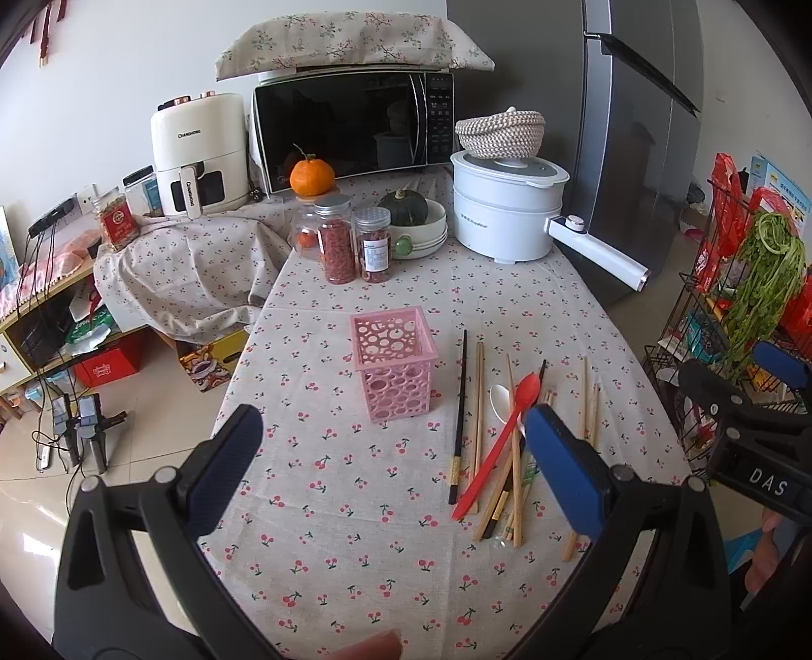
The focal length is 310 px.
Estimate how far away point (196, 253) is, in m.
0.586
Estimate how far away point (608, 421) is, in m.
0.303
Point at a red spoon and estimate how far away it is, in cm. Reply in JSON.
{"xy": [528, 390], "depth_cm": 32.8}
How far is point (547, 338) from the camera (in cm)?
42.3
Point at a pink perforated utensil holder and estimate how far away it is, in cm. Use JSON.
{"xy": [393, 344], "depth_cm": 35.7}
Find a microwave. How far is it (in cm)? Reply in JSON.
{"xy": [365, 120], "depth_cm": 57.0}
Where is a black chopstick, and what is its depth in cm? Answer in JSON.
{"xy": [461, 413], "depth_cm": 33.6}
